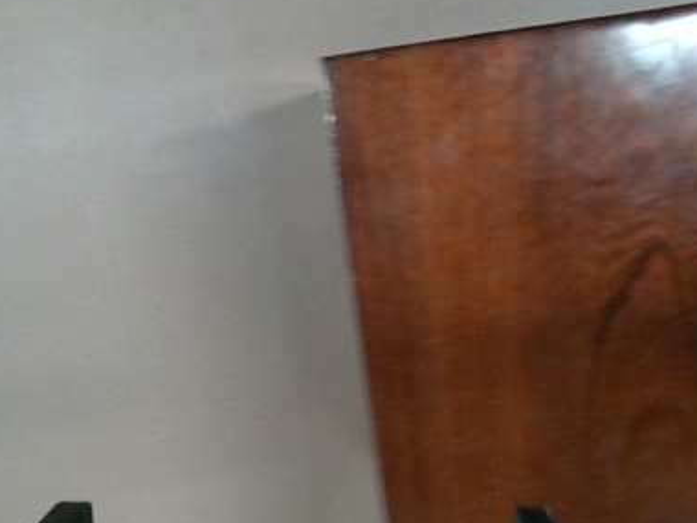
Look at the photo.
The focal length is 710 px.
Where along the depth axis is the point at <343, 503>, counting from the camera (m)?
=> 0.618 m
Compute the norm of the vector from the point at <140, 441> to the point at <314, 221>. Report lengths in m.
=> 0.247 m
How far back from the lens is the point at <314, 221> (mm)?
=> 578 mm
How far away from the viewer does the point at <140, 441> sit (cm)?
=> 61.5 cm
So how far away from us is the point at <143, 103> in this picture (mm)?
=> 566 mm
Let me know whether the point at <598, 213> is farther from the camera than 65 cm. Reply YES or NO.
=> NO
